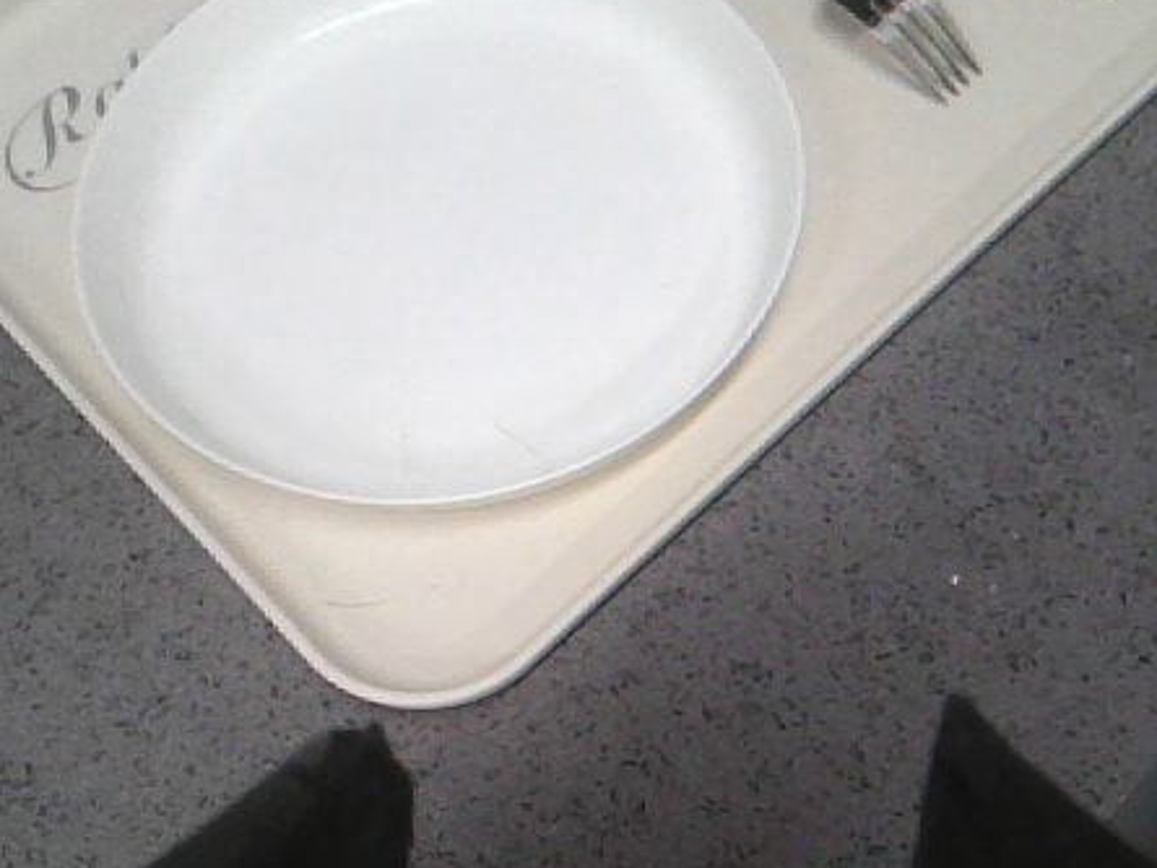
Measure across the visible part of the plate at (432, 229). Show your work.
Actual span: about 18.2 cm
Edge pixels: (74, 233), (796, 233)
Span in pixels = 796 - 74 = 722 px
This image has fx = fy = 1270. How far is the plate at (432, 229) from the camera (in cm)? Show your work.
Depth = focal length * actual span / span in pixels = 1270 * 18.2 / 722 = 32.0 cm
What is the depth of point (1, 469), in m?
0.318
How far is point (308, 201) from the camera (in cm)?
34.4
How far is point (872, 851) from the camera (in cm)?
26.7
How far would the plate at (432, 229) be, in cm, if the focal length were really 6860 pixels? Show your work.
Depth = focal length * actual span / span in pixels = 6860 * 18.2 / 722 = 172.9 cm
